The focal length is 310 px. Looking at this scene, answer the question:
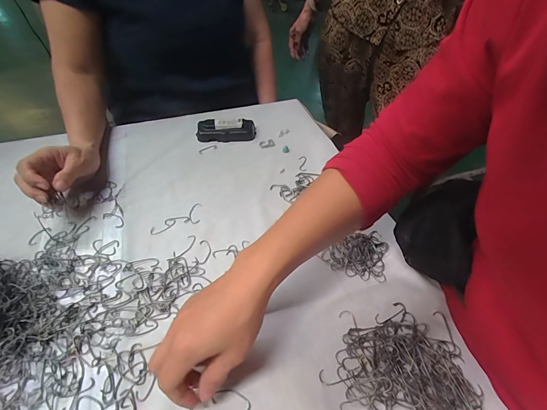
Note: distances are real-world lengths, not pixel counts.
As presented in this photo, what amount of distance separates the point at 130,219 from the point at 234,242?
15.6cm

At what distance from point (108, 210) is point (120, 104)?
0.351 meters

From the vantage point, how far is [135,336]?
335 millimetres

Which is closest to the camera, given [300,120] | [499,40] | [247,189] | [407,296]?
[499,40]

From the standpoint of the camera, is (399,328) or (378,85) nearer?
(399,328)

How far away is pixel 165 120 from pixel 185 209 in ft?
0.840

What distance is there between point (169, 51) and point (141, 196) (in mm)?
457

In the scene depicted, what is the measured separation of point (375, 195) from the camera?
12.20 inches

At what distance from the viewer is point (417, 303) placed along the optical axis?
36.4 centimetres

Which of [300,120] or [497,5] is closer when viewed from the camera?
[497,5]

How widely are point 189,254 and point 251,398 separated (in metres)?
0.187

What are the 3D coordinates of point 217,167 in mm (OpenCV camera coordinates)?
(-99, -65, 550)

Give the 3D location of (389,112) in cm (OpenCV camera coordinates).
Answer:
(11.7, -9.2, 31.5)

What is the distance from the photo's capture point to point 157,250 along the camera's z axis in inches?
16.27

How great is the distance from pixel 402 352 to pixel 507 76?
0.262 meters

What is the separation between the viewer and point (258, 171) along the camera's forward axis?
54.3cm

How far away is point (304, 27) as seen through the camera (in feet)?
3.649

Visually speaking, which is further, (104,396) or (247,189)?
(247,189)

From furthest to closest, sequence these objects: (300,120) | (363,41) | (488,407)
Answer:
(363,41)
(300,120)
(488,407)

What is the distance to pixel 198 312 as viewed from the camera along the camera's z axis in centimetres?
25.6

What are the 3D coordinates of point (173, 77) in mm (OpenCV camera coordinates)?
(-211, -269, 663)

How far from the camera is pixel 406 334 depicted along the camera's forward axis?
1.123 ft

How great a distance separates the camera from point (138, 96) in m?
0.689
